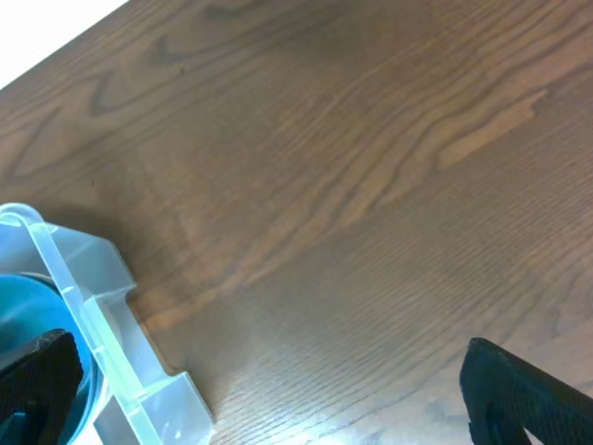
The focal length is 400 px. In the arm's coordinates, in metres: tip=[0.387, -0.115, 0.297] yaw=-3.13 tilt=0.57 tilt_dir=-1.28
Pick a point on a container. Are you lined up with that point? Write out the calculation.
Container: pixel (11, 245)
Spot straight below the gripper: (320, 293)
Offset right in the picture: about -0.266 m
Offset up in the picture: about 0.042 m
Picture right, in the arm's axes = (cos(yaw), sin(yaw)) = (cos(-3.13), sin(-3.13)) = (-1.000, -0.012)
Picture up, in the arm's axes = (-sin(yaw), cos(yaw)) = (0.012, -1.000)
Move = offset right * picture right + offset up * picture up = -0.266 * (-1.000, -0.012) + 0.042 * (0.012, -1.000) = (0.267, -0.039) m
New position = tip + move = (0.387, -0.115) + (0.267, -0.039) = (0.654, -0.154) m
Length of the move = sqrt(0.267^2 + (-0.039)^2) = 0.270 m
Lined up (within 0.02 m)? 0.270 >= 0.02, so no
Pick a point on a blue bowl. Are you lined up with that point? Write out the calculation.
Blue bowl: pixel (9, 308)
Spot straight below the gripper: (320, 293)
Offset right in the picture: about -0.299 m
Offset up in the picture: about -0.018 m
Picture right, in the arm's axes = (cos(yaw), sin(yaw)) = (cos(-3.13), sin(-3.13)) = (-1.000, -0.012)
Picture up, in the arm's axes = (-sin(yaw), cos(yaw)) = (0.012, -1.000)
Move = offset right * picture right + offset up * picture up = -0.299 * (-1.000, -0.012) + (-0.018) * (0.012, -1.000) = (0.299, 0.022) m
New position = tip + move = (0.387, -0.115) + (0.299, 0.022) = (0.686, -0.093) m
Length of the move = sqrt(0.299^2 + 0.022^2) = 0.300 m
Lined up (within 0.02 m)? 0.300 >= 0.02, so no
